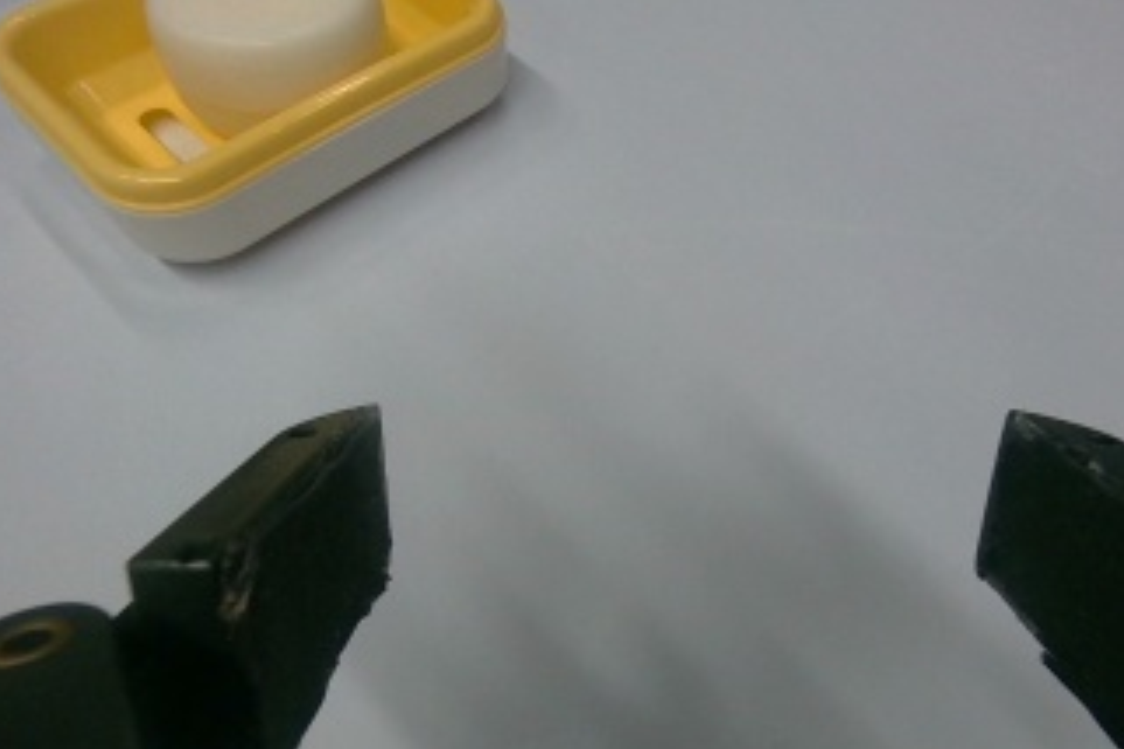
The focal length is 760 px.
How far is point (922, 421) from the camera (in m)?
0.211
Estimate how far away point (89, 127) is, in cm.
22.1
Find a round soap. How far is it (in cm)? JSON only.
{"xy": [257, 50], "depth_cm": 20.0}
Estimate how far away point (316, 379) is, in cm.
20.5
